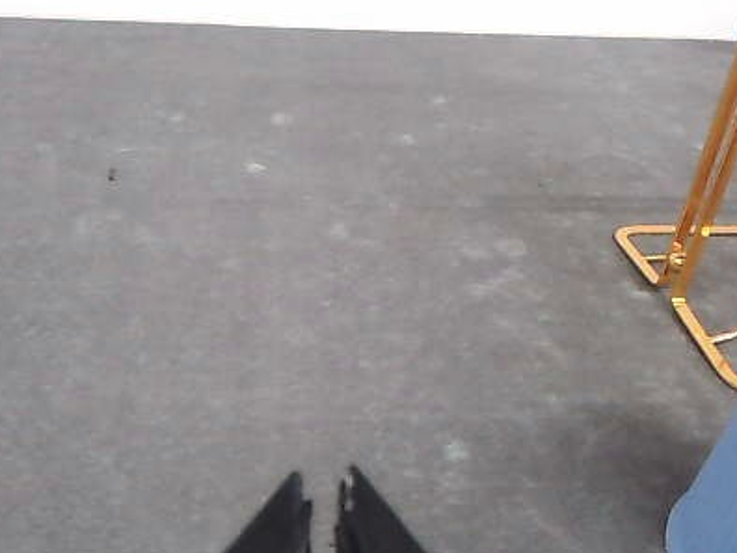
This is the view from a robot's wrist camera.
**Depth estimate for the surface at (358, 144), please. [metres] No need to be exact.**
around 0.51 m

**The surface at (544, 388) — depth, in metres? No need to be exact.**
around 0.33 m

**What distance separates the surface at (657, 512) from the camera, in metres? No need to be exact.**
around 0.28 m

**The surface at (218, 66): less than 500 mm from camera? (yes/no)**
no

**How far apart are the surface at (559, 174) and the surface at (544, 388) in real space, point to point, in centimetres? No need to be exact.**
around 20 cm

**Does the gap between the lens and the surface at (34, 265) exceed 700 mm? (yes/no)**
no

